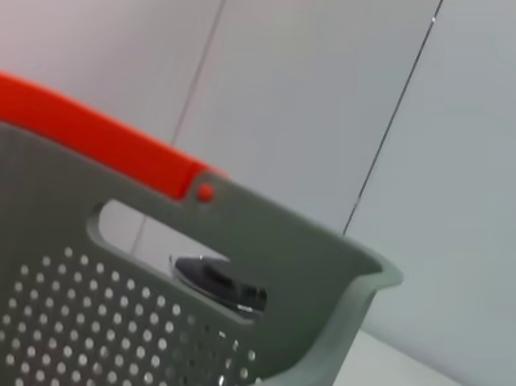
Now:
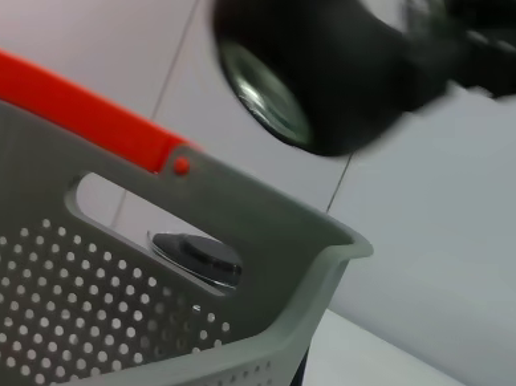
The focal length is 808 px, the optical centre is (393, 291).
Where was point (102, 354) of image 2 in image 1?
[127, 383]
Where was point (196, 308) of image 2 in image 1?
[222, 335]
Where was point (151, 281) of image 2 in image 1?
[176, 310]
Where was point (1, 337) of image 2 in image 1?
[24, 367]
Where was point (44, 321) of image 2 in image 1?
[67, 350]
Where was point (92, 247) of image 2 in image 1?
[115, 275]
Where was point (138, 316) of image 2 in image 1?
[163, 344]
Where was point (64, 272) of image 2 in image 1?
[87, 301]
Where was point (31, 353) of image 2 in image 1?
[54, 382]
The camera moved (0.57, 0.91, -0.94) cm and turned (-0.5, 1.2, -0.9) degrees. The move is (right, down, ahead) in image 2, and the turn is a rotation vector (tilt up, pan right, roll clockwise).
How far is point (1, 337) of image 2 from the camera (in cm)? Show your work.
Same point in image 1: (24, 367)
Lens distortion: small
Without the rotation = (24, 367) rotated by (0.5, -1.2, 0.9) degrees = (3, 355)
Shift in y = 355 - 337 = 18 px
Pixels from centre = 355 - 291 = 64 px
Depth = (focal length × move down - pixels from centre × move ahead) / shift = (808 × 0.91 - 64 × (-0.94)) / 18 = (735.28 - (-60.16)) / 18 = 795.44 / 18 = 44.2 cm
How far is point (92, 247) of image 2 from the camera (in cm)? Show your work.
Same point in image 1: (115, 275)
Lens distortion: small
Without the rotation = (115, 275) rotated by (0.5, -1.2, 0.9) degrees = (96, 263)
Shift in y = 263 - 247 = 16 px
Pixels from centre = 263 - 291 = -28 px
Depth = (focal length × move down - pixels from centre × move ahead) / shift = (808 × 0.91 - (-28) × (-0.94)) / 16 = (735.28 - 26.32) / 16 = 708.96 / 16 = 44.3 cm
